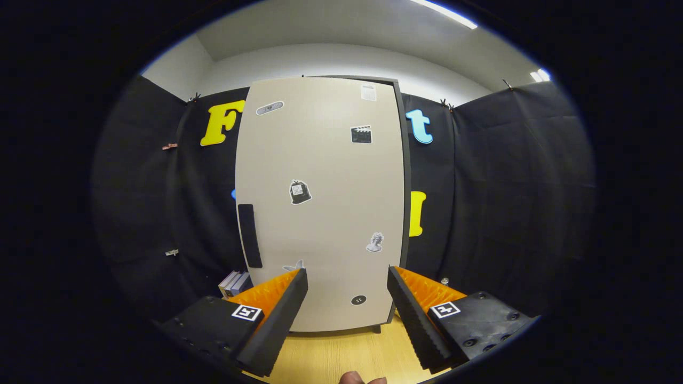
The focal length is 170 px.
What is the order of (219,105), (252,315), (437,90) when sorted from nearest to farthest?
1. (252,315)
2. (219,105)
3. (437,90)

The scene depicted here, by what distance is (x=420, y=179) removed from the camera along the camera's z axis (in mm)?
988

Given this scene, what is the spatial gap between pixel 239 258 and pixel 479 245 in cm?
137.7

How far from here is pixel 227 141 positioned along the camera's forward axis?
2.125 feet

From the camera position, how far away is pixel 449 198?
1.044m

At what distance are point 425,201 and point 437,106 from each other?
823mm

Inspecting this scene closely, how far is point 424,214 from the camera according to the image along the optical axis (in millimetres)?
1014

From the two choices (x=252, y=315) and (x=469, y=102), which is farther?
(x=469, y=102)

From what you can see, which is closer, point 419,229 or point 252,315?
point 252,315

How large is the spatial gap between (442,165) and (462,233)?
552 millimetres

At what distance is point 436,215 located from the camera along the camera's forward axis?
1.035 m

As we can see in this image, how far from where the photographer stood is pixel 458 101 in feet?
3.338

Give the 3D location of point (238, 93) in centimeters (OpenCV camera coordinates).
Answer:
(-55.8, -63.1, 61.9)

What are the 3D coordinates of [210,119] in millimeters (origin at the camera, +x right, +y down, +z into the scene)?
(-693, -466, 601)

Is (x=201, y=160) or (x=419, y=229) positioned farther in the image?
(x=419, y=229)

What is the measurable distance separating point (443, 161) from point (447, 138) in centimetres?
21.4

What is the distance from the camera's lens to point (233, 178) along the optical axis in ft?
2.218

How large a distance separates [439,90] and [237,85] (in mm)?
1447

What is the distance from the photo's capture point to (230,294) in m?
0.408

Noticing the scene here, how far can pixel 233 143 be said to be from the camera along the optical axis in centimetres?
65.7

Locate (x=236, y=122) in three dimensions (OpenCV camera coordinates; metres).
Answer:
(-0.527, -0.420, 0.644)

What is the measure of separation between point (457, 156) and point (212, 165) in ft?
4.898

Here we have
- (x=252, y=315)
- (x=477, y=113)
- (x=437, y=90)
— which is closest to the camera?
(x=252, y=315)
